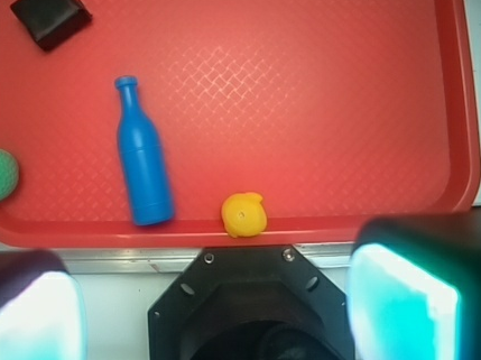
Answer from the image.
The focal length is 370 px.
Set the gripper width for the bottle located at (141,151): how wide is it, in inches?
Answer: Something like 1.2 inches.
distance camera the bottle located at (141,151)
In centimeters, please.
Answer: I'd say 27.4 centimeters.
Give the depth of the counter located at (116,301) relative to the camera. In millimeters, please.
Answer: Around 290 millimeters.
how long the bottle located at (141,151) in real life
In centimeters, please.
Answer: Estimated 11.5 centimeters.
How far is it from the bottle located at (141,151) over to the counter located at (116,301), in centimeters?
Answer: ~12.3 centimeters
